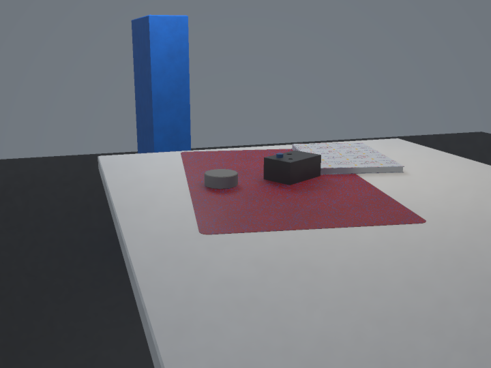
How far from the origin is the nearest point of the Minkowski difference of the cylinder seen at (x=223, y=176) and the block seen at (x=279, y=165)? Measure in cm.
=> 5.6
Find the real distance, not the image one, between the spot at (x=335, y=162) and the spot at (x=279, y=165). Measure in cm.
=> 16.1
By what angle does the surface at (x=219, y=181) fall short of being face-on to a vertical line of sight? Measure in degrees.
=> 90
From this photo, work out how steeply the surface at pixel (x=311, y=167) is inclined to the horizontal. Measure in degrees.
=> 90
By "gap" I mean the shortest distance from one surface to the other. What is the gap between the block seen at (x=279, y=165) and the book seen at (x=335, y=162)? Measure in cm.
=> 0.5
